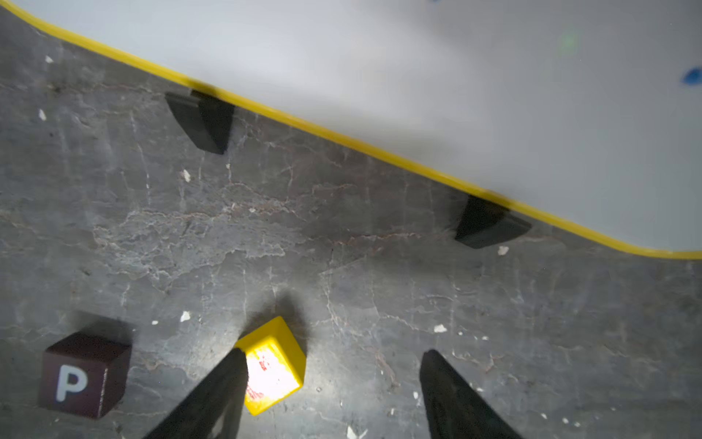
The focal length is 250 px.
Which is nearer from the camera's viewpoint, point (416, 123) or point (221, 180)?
point (416, 123)

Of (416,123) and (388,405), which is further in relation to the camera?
(388,405)

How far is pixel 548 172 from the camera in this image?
0.280ft

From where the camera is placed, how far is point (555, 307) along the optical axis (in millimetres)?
137

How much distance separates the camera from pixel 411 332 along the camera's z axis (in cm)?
13.5

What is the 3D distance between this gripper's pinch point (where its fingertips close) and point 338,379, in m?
0.053

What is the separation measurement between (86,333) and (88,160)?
0.279 feet

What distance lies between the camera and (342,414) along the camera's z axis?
0.455 ft

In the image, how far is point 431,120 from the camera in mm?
81

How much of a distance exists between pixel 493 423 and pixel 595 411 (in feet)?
0.501

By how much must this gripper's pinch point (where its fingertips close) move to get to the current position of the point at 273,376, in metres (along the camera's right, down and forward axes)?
(-0.031, 0.018, 0.019)

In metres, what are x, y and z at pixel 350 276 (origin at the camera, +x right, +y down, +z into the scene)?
(0.006, 0.028, 0.131)

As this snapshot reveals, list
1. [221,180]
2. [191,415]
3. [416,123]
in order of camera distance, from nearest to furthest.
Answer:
[191,415]
[416,123]
[221,180]

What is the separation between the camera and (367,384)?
0.451 ft

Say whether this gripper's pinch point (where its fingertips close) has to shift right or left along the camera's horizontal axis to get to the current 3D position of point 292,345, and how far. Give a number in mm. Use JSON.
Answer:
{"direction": "left", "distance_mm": 24}

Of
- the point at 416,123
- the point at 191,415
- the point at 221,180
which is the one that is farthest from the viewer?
the point at 221,180

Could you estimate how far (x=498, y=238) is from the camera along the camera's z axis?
109 mm

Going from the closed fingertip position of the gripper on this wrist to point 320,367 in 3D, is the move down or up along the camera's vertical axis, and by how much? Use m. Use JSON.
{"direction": "down", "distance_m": 0.025}

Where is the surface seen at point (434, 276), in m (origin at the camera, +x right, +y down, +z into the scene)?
(0.052, 0.029, 0.133)

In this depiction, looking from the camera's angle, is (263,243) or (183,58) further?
(263,243)

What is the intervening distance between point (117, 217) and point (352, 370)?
14.4 centimetres

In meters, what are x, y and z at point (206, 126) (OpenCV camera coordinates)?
(-0.054, -0.035, 0.100)

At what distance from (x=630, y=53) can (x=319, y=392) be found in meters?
0.166

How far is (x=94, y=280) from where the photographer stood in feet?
0.418

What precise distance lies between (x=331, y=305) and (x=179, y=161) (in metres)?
0.104

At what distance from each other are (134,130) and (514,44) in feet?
0.507

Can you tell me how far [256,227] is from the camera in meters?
0.127
